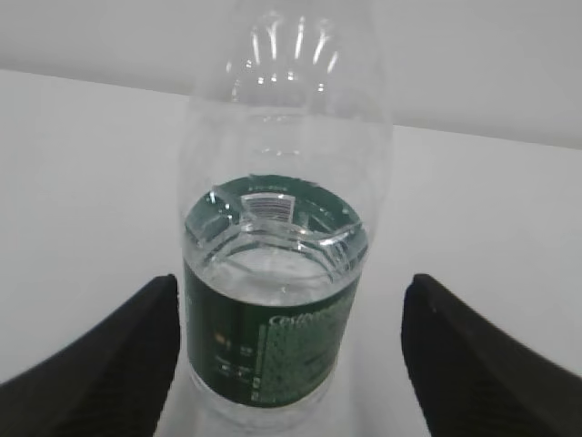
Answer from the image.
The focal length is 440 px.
Relative to the camera, the bottle at (273, 319) sits at a depth of 123 mm.
Of the pair point (36, 175) and point (476, 46), the one farther out is point (476, 46).
By my estimate, point (158, 188) is 276 mm from the camera.
In the real scene, the bottle at (273, 319) and point (476, 46) are separated by 314 mm, point to point.
